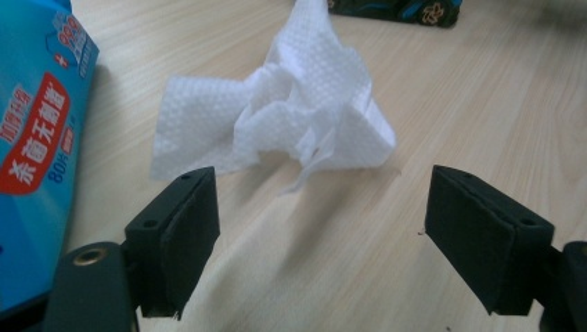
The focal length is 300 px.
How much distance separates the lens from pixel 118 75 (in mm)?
184

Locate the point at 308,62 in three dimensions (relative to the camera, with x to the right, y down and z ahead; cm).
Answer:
(0.6, -4.2, 12.2)

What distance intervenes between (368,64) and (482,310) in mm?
162

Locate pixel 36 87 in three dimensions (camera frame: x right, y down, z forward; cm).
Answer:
(-10.6, -3.2, 12.3)

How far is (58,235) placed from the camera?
11.5cm

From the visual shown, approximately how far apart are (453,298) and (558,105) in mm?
171

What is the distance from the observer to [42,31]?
137mm

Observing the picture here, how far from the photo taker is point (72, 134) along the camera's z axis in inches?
5.33

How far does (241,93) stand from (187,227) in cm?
6.4

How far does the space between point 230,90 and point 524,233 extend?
3.95 inches

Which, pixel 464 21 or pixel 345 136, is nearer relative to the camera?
pixel 345 136

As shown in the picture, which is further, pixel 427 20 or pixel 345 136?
pixel 427 20

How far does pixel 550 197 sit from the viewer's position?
15.7 centimetres

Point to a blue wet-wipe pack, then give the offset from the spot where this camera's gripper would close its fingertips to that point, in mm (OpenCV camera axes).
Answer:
(35, 145), offset (-110, -14, 2)

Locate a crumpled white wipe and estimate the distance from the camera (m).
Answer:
(291, 118), 0.111 m

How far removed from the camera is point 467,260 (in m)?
0.078

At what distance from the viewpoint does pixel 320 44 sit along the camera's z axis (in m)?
0.122

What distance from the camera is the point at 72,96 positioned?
141 mm

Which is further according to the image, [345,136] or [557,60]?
[557,60]
